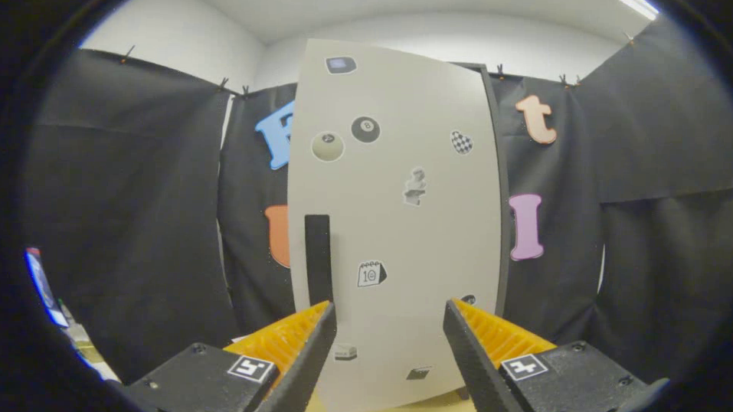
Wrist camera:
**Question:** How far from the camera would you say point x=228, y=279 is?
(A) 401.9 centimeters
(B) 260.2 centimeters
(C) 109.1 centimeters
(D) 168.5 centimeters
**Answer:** (C) 109.1 centimeters

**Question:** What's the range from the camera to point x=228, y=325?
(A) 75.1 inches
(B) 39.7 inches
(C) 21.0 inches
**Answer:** (B) 39.7 inches

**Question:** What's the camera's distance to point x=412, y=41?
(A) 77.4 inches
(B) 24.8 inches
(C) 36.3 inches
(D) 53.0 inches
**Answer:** (D) 53.0 inches

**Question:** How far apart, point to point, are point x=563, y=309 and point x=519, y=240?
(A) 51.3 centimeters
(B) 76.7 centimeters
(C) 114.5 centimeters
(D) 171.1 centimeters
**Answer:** (A) 51.3 centimeters

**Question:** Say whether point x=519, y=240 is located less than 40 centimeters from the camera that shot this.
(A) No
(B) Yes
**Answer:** (A) No

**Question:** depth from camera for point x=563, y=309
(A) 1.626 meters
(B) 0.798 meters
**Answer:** (B) 0.798 meters

